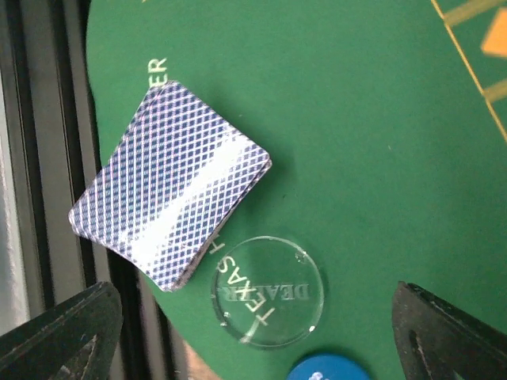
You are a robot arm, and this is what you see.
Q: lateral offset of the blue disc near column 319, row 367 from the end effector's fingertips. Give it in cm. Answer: 3 cm right
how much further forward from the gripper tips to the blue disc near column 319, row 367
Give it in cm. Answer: 4 cm
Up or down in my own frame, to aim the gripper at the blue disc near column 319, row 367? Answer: down
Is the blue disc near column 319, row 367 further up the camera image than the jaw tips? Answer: no
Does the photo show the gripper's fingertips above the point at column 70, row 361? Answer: yes
